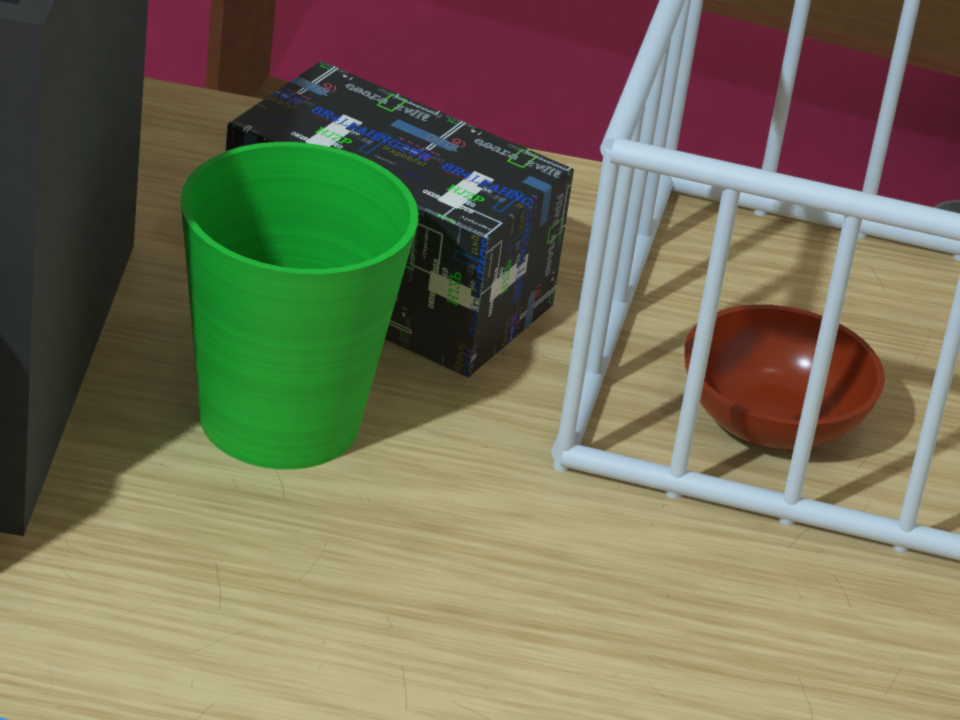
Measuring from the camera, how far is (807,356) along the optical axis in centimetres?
129.9

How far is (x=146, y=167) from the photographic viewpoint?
4.534 ft

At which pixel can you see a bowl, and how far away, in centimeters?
(777, 375), 129.9 centimeters

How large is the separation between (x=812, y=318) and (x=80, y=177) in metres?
0.32

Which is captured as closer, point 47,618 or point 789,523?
point 47,618

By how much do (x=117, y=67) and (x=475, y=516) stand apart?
0.22 m

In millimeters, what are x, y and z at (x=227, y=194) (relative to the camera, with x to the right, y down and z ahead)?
(-98, -64, 1215)

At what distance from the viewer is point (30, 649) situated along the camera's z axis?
3.670 ft

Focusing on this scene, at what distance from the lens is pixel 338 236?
4.045ft

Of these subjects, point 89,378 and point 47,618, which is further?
point 89,378

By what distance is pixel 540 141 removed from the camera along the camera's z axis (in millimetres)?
3208

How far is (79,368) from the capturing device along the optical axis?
1.24 meters

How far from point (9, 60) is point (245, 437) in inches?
8.56

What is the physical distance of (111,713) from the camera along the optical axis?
1096 mm

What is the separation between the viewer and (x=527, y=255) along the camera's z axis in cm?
128.3

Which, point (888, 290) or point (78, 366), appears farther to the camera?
point (888, 290)

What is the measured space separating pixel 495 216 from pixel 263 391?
0.422ft

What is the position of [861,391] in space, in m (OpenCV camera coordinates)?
(0.156, 0.013, 1.277)
